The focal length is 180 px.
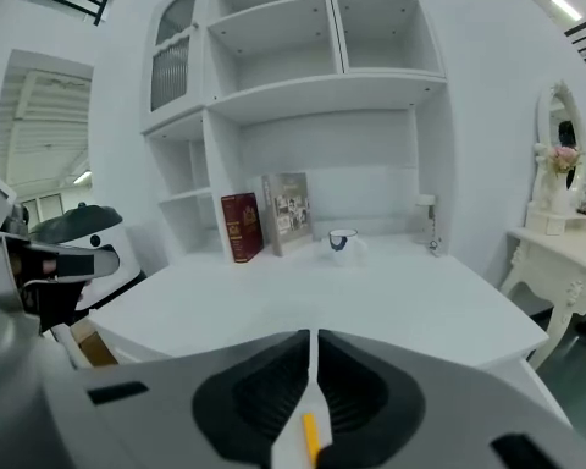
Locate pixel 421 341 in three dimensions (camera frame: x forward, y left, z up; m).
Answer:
(0.215, -0.191, -0.163)

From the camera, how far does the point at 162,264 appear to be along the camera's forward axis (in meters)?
1.057

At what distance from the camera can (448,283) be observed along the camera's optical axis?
326 millimetres

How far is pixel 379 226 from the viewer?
70.0 centimetres

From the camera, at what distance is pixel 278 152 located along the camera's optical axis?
713 millimetres

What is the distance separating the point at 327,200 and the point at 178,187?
627 mm

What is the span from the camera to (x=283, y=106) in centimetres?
55.8

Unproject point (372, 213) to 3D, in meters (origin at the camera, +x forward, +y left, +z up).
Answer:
(0.698, -0.321, 0.088)

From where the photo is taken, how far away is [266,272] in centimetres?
52.4

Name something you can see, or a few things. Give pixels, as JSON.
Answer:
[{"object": "white dressing table", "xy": [578, 250]}]

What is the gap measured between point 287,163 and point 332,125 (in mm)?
231

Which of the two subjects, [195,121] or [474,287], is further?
[195,121]

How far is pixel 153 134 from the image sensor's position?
21.45 inches

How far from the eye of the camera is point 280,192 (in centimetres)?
59.8

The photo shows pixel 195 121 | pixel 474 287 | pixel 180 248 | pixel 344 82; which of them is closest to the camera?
pixel 474 287

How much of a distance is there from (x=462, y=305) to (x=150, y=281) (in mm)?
853

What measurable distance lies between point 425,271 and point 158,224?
89.6 cm

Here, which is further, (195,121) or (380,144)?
(380,144)
